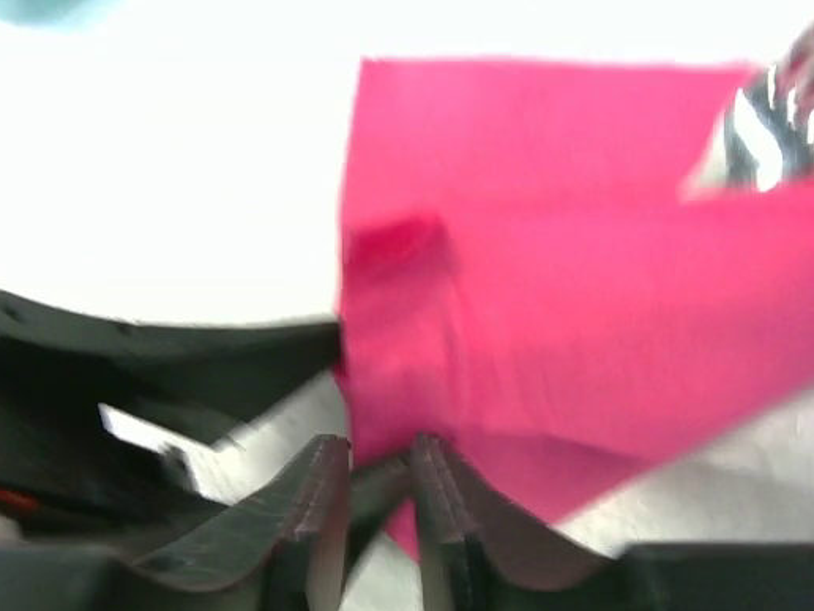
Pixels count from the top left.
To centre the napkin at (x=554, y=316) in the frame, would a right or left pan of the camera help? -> right
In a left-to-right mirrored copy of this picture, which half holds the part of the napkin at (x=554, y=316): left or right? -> left
